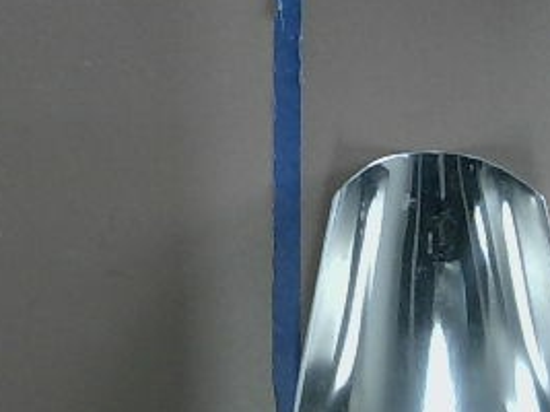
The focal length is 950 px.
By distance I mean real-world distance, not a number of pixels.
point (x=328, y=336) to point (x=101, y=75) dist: 12.2 cm
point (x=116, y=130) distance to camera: 34.1 cm
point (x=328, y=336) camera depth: 32.6 cm
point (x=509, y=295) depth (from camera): 32.3 cm
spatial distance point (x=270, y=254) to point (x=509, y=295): 8.4 cm
